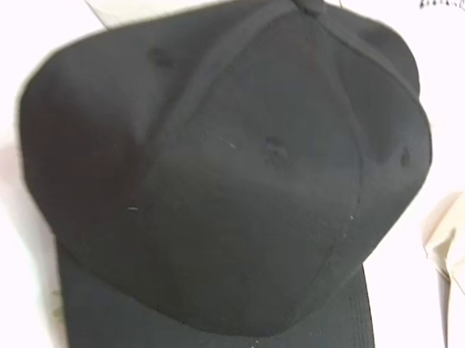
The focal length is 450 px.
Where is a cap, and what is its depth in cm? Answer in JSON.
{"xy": [226, 129], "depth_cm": 15.6}
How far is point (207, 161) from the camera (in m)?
0.154
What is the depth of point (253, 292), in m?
0.190
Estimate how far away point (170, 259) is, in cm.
17.8
